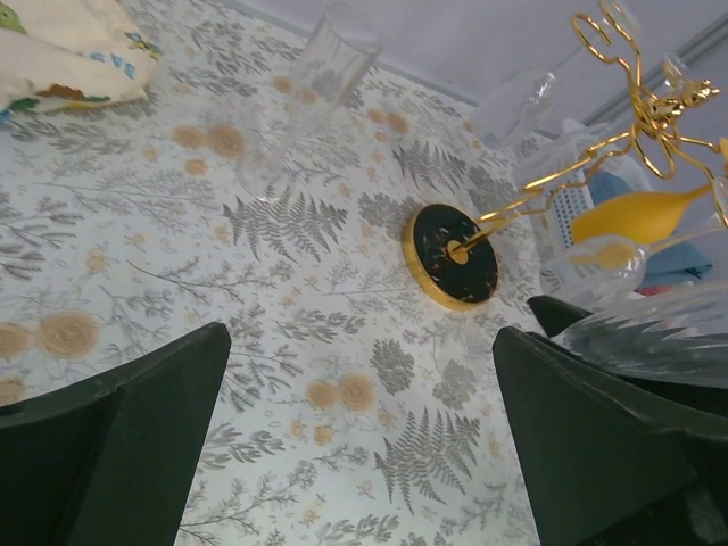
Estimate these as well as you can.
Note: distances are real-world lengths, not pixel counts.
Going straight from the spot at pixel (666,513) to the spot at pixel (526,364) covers 0.056 m.
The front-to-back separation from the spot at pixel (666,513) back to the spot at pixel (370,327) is 0.434 m.
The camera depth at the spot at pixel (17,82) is 0.352 m.
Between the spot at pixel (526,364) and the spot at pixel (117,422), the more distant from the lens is the spot at pixel (526,364).
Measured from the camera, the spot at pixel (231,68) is 0.550 m away.
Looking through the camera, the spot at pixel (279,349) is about 0.433 m away.
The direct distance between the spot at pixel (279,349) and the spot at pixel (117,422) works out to 0.352 m.
